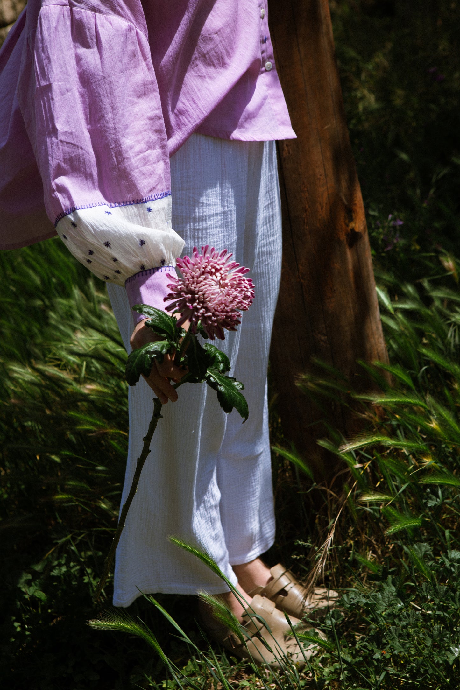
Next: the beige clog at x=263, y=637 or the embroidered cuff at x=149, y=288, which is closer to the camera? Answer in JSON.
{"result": "embroidered cuff"}
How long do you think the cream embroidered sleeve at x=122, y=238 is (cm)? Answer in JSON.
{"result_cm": 17.2}
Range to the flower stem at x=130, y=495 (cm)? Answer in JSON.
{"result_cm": 131.6}
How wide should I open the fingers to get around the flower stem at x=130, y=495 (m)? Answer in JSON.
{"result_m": 0.008}
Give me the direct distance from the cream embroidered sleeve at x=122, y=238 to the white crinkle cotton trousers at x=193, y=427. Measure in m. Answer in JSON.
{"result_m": 0.427}
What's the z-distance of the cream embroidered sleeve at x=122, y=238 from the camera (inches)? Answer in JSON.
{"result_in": 48.8}
